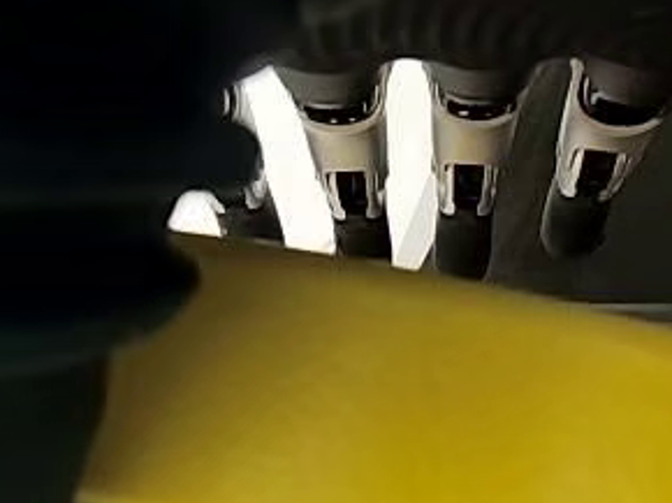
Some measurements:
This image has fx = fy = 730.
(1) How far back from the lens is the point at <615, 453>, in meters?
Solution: 0.089 m.
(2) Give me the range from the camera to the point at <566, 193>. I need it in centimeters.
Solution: 15.6 cm.
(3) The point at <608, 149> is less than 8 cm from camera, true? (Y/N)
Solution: N.
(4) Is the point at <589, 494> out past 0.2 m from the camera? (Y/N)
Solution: N.
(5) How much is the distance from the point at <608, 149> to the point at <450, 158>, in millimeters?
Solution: 30 mm.
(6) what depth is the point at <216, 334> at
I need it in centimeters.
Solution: 9.2 cm.
